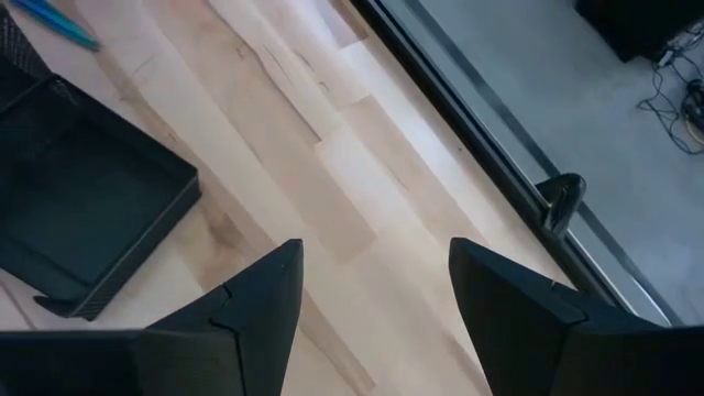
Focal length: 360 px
distance to the point at x=645, y=90 minus distance to the point at x=385, y=95 (cm) ... 166
depth to the point at x=140, y=102 (cm) ... 27
the point at x=520, y=31/the point at x=363, y=306 closer to camera ... point at x=363, y=306
